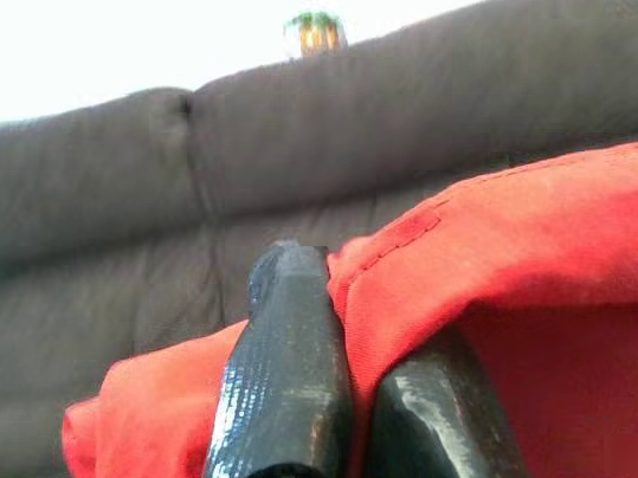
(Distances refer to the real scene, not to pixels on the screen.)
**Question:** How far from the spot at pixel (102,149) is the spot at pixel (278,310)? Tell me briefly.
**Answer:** About 0.670 m, straight-line.

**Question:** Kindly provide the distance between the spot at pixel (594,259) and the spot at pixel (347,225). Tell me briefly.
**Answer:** Just about 0.601 m.

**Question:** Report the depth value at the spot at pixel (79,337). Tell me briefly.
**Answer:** It's roughly 0.693 m from the lens.

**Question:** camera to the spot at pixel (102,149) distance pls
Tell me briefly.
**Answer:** The depth is 0.652 m.

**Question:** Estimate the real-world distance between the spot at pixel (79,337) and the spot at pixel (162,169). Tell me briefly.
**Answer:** Best guess: 0.275 m.

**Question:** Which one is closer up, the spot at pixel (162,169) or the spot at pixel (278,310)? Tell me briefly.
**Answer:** The spot at pixel (278,310), it seems.

